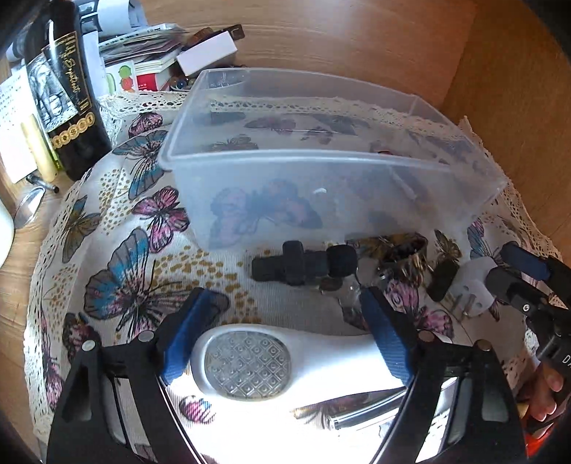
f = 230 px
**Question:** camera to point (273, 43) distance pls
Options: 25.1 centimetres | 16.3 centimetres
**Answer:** 25.1 centimetres

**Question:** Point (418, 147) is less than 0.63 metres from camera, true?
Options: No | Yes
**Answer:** Yes

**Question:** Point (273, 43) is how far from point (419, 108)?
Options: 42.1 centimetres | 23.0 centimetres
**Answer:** 23.0 centimetres

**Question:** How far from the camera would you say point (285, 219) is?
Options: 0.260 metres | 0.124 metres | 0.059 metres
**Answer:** 0.124 metres

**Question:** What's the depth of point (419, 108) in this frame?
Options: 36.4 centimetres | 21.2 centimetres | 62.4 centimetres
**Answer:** 21.2 centimetres

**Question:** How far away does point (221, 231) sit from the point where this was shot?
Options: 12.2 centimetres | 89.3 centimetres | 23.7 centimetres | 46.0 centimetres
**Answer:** 12.2 centimetres

